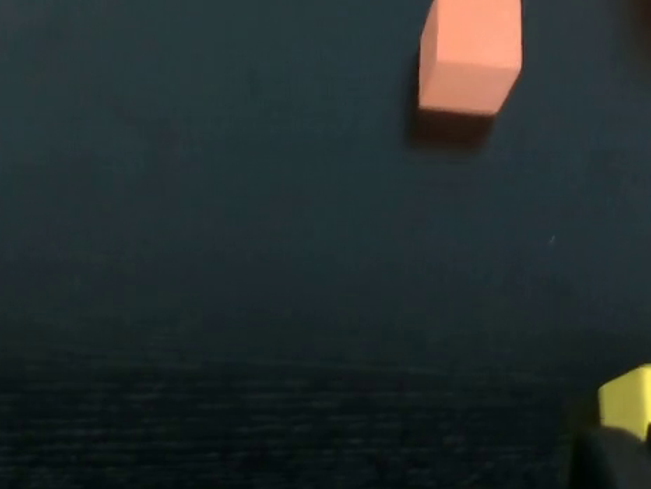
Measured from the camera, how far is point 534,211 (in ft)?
1.257

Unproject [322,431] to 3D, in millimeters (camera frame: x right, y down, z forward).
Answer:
(-1, 74, 332)

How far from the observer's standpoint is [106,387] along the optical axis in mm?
331

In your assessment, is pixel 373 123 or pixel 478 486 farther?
pixel 373 123

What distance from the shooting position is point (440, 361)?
1.145 ft

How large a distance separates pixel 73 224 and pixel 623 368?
24.0 centimetres

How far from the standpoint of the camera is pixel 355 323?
352mm

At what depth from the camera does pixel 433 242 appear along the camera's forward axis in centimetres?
37.2

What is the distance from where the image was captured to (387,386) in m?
0.342

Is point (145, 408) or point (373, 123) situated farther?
point (373, 123)

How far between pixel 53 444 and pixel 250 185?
5.38 inches

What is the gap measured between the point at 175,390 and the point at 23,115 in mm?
146

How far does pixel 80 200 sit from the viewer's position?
0.364 m

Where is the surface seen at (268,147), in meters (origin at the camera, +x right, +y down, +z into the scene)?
(-0.026, -0.044, 0.384)

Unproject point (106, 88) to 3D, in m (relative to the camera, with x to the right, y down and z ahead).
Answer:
(-0.100, -0.071, 0.389)

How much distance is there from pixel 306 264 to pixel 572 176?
13.1cm

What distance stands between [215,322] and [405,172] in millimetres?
111

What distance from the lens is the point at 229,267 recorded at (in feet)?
1.172

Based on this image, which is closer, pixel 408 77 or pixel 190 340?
pixel 190 340

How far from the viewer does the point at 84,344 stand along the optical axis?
337 mm

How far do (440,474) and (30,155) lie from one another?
0.725 feet
